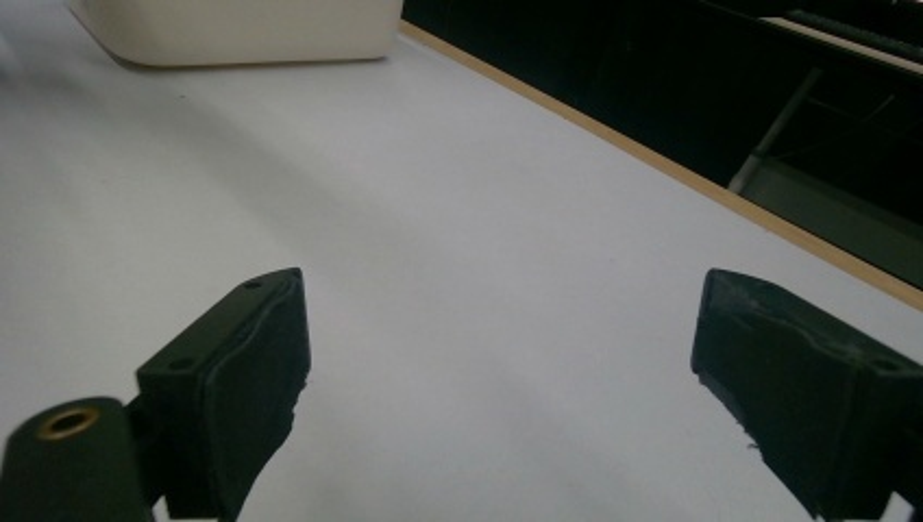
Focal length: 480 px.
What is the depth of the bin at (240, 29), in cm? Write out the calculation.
Physical size: about 23.2 cm
Edge pixels: (90, 33), (395, 33)
Size in pixels = 395 - 90 = 305 px
Depth = focal length * physical size / size in pixels = 480 * 23.2 / 305 = 36.5 cm
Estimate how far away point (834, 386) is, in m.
0.06
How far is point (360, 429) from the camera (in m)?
0.16
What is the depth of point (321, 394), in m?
0.17
